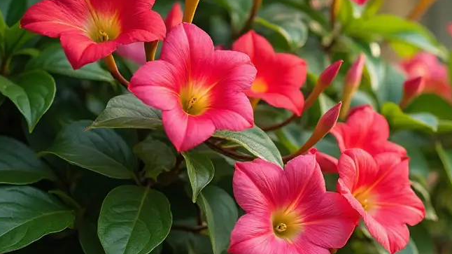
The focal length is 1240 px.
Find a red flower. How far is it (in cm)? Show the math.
Pixel: (96, 10)
Opposite edges: (22, 19), (154, 1)
Size in the image = sqrt((154 - 22)^2 + (19 - 1)^2) = 133 px
Actual size: about 7.2 cm
Distance from the camera = focal length * actual size / size in the image = 1240 * 7.2 / 133 = 67.1 cm
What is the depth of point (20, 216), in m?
0.675
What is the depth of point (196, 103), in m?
0.662
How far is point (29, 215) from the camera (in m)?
0.677
